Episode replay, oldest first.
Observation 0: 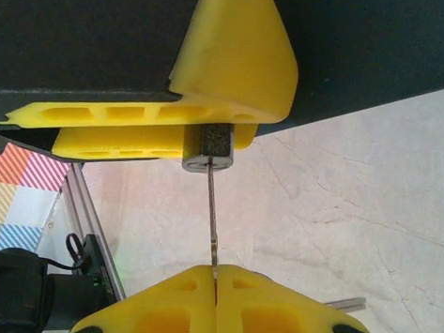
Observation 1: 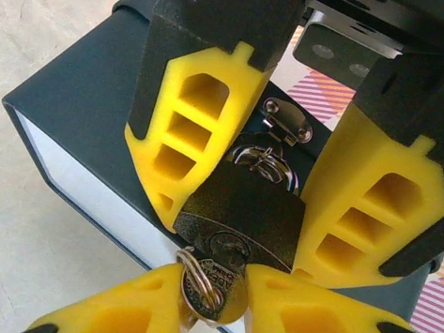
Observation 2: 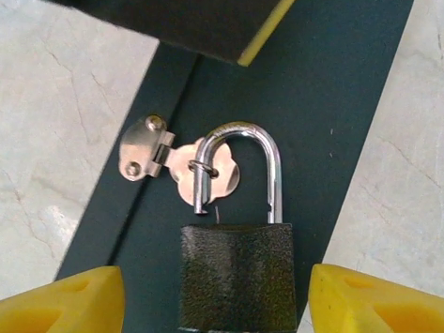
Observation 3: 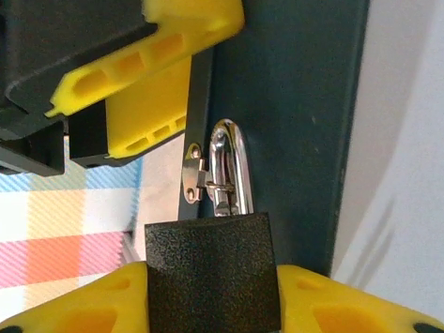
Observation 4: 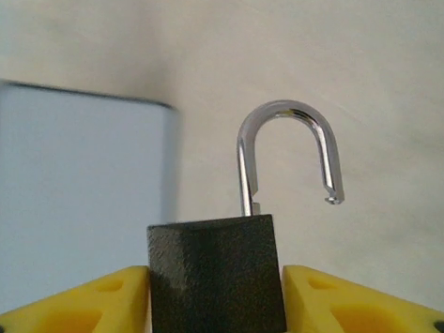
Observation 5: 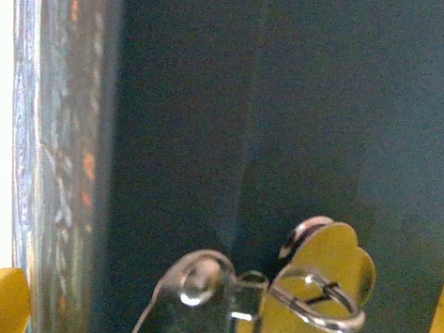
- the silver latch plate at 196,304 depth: 0.059 m.
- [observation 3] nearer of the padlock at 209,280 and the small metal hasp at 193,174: The padlock.
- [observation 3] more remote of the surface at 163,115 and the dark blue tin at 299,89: The surface at 163,115.
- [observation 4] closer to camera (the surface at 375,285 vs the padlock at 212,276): The padlock at 212,276.
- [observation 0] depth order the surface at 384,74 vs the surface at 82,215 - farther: The surface at 82,215.
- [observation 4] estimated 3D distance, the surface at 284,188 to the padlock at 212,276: 0.122 m.
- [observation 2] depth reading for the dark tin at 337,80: 0.117 m.
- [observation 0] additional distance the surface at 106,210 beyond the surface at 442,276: 0.330 m.
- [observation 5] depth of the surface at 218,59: 0.049 m.
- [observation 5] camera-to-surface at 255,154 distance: 0.055 m.
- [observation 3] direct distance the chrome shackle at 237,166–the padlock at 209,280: 0.035 m.
